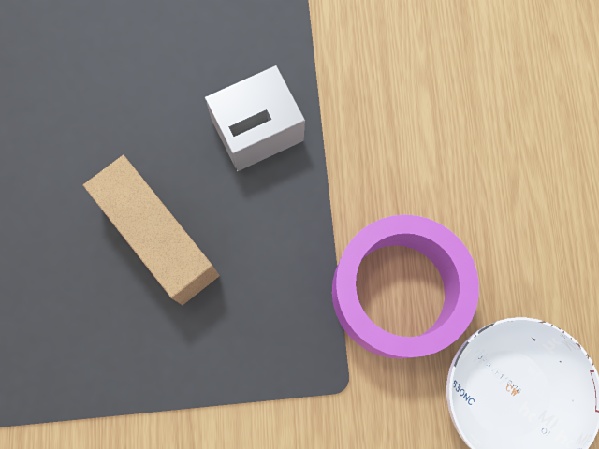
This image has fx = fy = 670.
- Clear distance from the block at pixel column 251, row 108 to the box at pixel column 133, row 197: 0.065 m
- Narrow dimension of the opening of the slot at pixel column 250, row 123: 0.010 m
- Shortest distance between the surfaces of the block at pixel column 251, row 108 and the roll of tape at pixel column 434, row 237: 0.095 m
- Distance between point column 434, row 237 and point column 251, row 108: 0.170 m
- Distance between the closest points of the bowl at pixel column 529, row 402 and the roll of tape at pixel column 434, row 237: 0.007 m
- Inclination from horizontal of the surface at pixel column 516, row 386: 0 deg
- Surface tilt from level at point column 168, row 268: 0 deg
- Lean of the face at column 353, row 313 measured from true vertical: 90 deg
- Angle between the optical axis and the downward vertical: 13 deg
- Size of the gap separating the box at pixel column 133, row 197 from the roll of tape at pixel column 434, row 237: 0.090 m
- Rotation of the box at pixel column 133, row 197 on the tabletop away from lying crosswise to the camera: 51 deg
